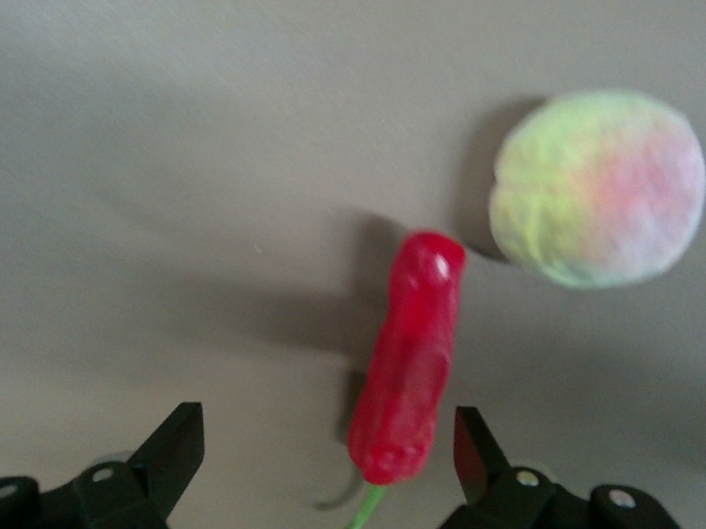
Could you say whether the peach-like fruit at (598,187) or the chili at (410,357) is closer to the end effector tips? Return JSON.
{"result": "chili"}
